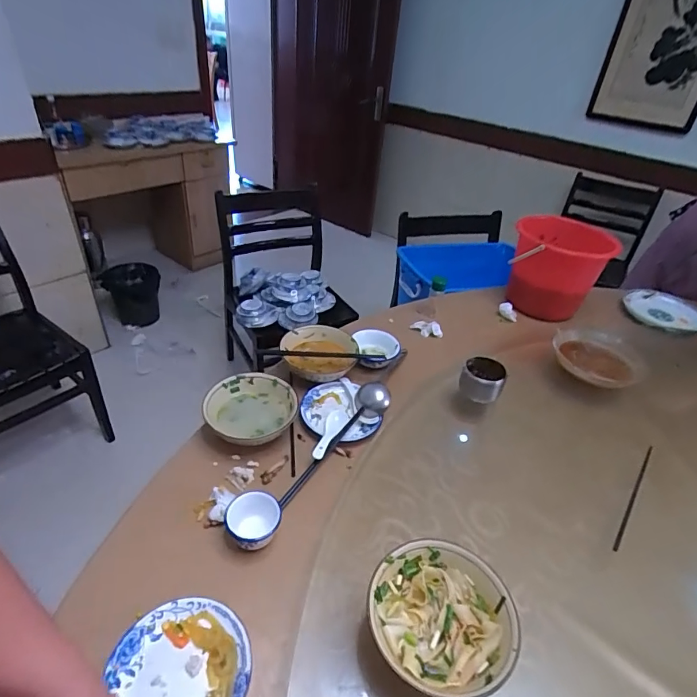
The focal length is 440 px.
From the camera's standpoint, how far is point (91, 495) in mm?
1618

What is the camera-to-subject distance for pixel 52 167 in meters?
1.59

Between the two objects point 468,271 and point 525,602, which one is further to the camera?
point 468,271

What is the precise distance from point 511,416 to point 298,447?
1.405ft

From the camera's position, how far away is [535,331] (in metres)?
1.16

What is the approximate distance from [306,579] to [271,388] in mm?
348

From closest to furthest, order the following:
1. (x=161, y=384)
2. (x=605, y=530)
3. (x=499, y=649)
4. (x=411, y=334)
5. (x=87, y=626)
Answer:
(x=499, y=649) < (x=87, y=626) < (x=605, y=530) < (x=411, y=334) < (x=161, y=384)

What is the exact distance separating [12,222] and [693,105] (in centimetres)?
287.1

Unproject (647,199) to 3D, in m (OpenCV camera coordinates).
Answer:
(1.525, -0.760, 2.271)

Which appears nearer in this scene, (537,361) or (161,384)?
(537,361)

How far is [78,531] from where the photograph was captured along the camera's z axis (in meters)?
1.60

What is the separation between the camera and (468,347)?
3.449 feet

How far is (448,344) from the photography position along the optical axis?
1.08m

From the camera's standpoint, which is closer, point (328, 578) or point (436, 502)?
point (328, 578)

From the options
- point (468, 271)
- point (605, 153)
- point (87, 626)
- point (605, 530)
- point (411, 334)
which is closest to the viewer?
point (87, 626)

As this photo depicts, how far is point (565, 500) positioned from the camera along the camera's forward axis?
2.451 feet

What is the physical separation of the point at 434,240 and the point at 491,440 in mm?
1034

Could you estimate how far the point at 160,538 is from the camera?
24.87 inches

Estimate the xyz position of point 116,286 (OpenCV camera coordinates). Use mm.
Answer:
(-1105, -294, 2122)

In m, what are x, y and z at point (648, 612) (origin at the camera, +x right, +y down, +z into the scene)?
(0.404, 0.355, 0.599)

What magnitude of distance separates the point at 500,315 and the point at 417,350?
28.9 centimetres

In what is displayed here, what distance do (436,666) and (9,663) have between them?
384 mm

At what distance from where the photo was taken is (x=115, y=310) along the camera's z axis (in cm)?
221.2
